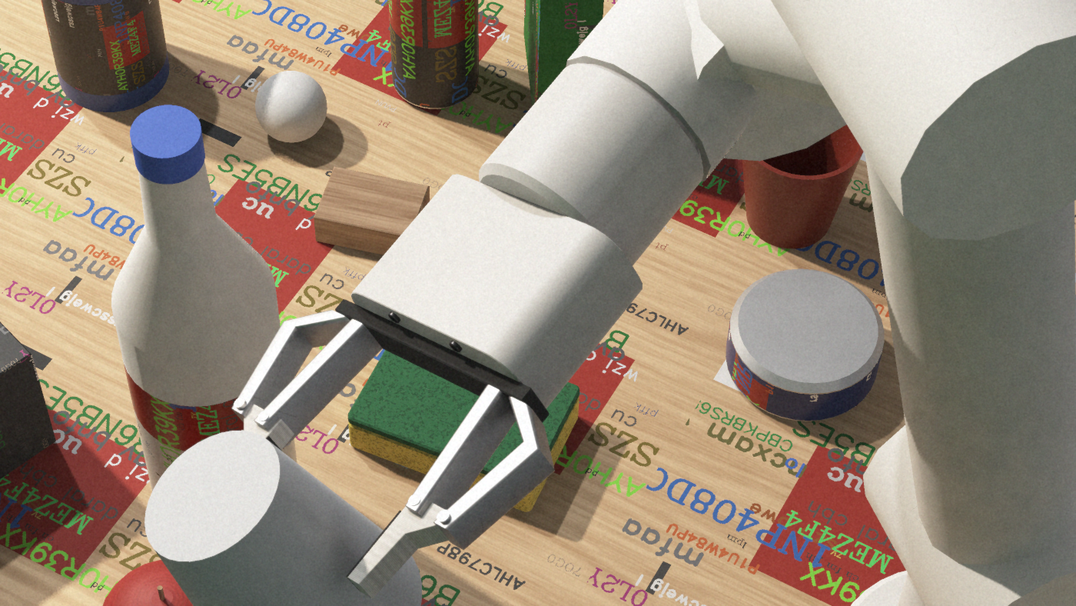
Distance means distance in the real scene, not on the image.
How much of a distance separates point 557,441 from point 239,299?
24.2 cm

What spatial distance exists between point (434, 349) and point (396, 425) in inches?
15.33

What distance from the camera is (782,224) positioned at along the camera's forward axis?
1269 millimetres

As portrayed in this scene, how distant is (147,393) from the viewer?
103.9cm

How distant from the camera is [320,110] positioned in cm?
131.0

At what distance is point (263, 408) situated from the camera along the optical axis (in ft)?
2.70

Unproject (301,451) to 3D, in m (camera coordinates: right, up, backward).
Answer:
(-0.128, -0.080, -1.199)

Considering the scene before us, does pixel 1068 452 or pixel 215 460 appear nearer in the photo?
pixel 215 460

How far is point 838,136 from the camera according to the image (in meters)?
1.27

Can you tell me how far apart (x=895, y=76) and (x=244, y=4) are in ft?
2.68

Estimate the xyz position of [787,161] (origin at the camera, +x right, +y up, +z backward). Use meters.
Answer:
(0.147, 0.083, -1.304)

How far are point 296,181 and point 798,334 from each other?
0.32 m

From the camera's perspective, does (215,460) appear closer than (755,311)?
Yes

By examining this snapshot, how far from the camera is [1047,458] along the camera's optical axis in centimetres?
86.9

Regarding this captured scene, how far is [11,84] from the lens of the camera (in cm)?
135.5

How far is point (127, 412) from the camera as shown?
1.21 meters

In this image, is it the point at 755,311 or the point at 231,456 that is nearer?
the point at 231,456
